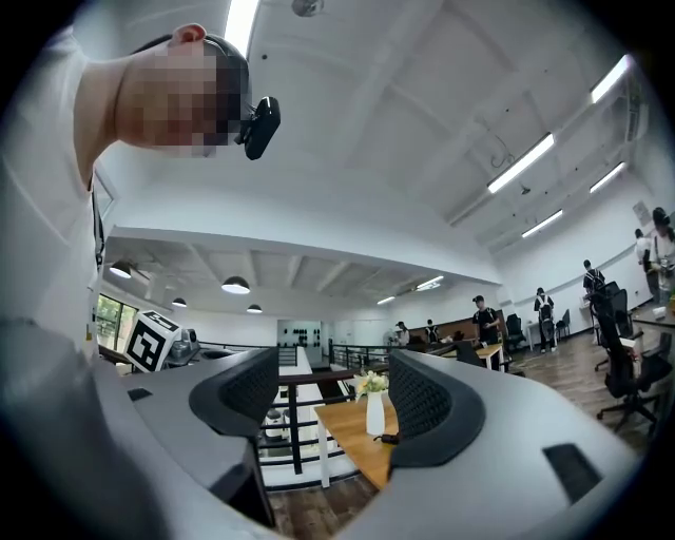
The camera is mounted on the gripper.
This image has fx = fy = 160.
Pixel (265, 317) vs pixel (463, 314): is the first one farther from the camera? yes
distance camera pixel (264, 334)
In m, please. Leave out the unit. 5.98
Any idea how far pixel (265, 317) is from pixel (347, 171)? In m, please. Leave out the unit. 6.12
Quick sanity check: pixel (215, 303) more than 2.6 metres out from the camera? yes
Which of these is closer to the viewer: pixel (342, 377) or pixel (340, 329)? pixel (342, 377)
Distance of pixel (347, 171) from the lens? In m, please. Leave out the unit. 2.44
